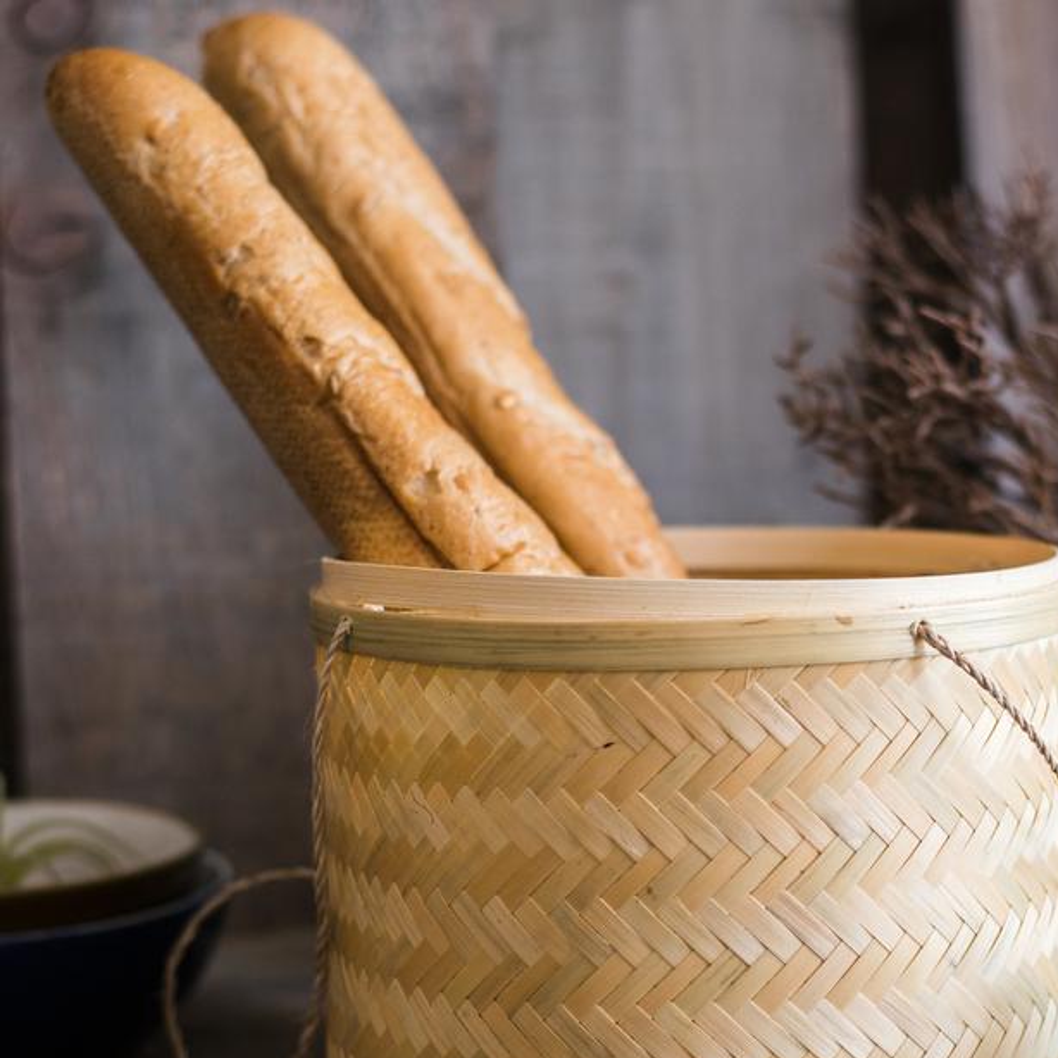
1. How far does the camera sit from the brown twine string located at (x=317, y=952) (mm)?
814 millimeters
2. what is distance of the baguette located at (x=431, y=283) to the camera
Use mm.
844 millimeters
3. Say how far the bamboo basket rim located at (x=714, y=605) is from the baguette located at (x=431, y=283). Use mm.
179 millimeters
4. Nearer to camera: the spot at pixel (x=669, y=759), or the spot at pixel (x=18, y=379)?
The spot at pixel (x=669, y=759)
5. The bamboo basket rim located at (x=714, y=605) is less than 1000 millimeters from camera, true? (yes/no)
Yes
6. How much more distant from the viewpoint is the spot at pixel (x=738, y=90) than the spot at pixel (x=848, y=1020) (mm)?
381 millimeters
